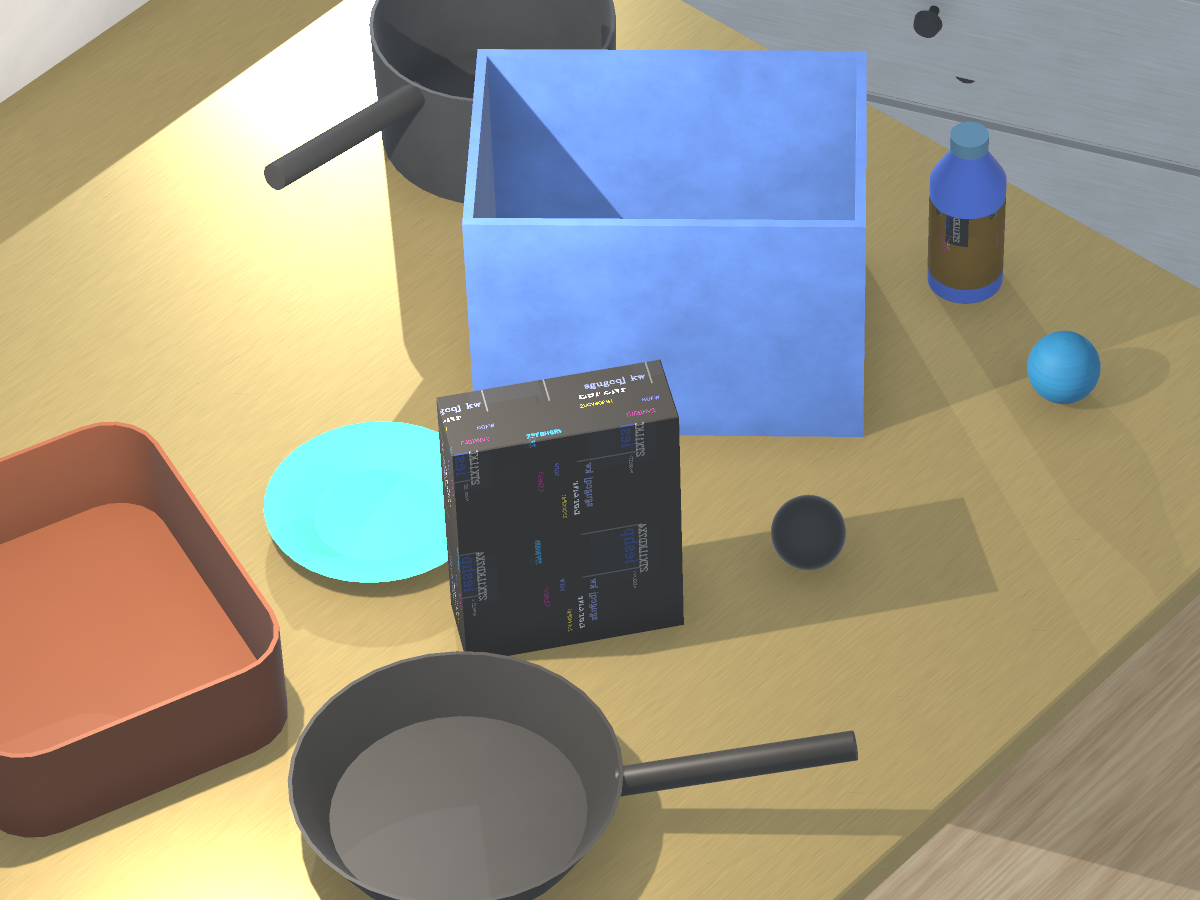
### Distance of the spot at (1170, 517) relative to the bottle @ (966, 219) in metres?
0.29 m.

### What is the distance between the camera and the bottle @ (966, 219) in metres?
3.87 m.

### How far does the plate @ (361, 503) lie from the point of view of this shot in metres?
3.79 m.

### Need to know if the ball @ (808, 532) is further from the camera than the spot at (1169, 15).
No.

